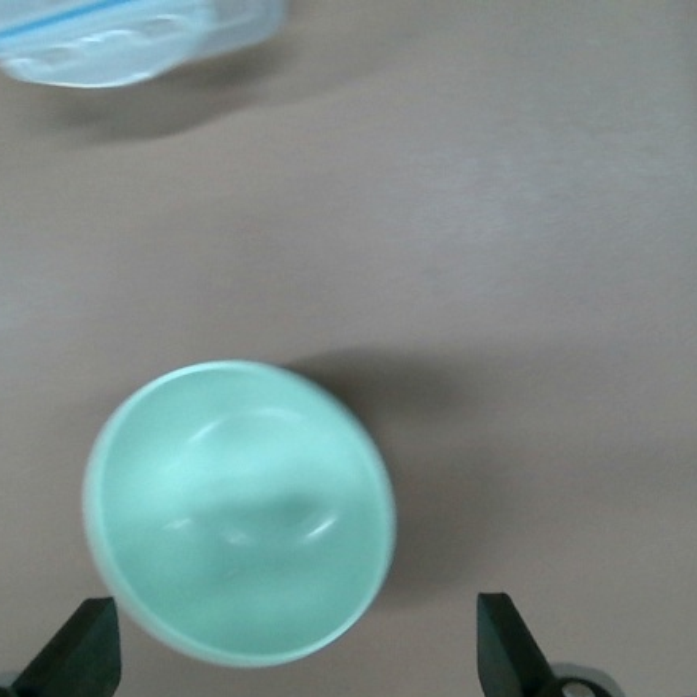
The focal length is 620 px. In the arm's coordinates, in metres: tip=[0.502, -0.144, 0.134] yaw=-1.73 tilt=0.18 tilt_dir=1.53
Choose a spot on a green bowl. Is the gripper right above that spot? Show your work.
Green bowl: at (242, 504)
Spot straight below the gripper: (360, 479)
Gap right in the image ≈ -0.062 m
Gap up in the image ≈ -0.019 m
Image right, in the arm's axes = (cos(yaw), sin(yaw)) = (cos(-1.73), sin(-1.73)) = (-0.159, -0.987)
Image up, in the arm's axes = (-sin(yaw), cos(yaw)) = (0.987, -0.159)
Move = gap right · image right + gap up · image up = -0.062 · (-0.159, -0.987) + (-0.019) · (0.987, -0.159) = (-0.009, 0.064) m
New position = tip + move = (0.502, -0.144) + (-0.009, 0.064) = (0.493, -0.080) m
Distance to move = √((-0.009)² + 0.064²) = 0.065 m
Lined up (within 0.02 m)? 0.065 ≥ 0.02, so no
